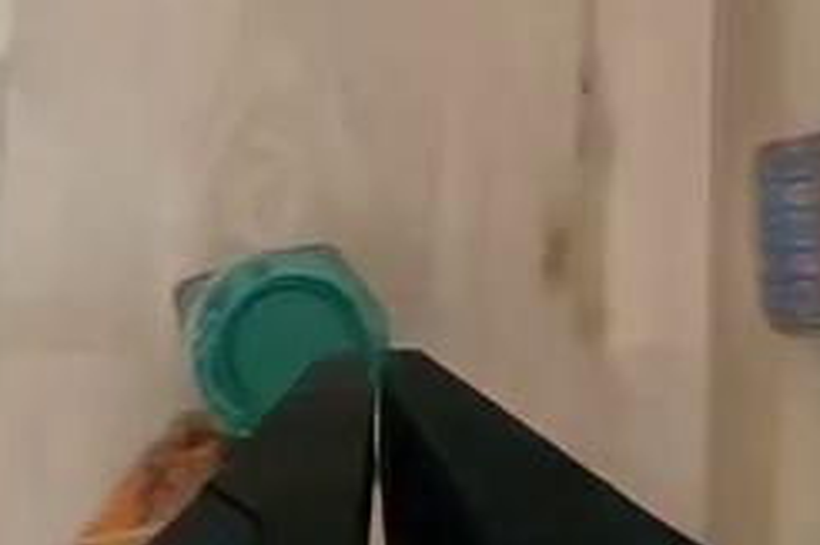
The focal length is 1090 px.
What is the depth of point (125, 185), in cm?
34.4
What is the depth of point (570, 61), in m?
0.36
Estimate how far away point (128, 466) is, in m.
0.34
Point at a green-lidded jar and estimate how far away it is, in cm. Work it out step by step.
Position in the image: (279, 312)
Edge pixels: (193, 369), (363, 284)
Size in pixels = √((363 − 193)² + (369 − 284)²) = 190 px
True size ≈ 4.2 cm
Distance from the camera = focal length × true size ÷ size in pixels = 1090 × 4.2 ÷ 190 = 24.1 cm
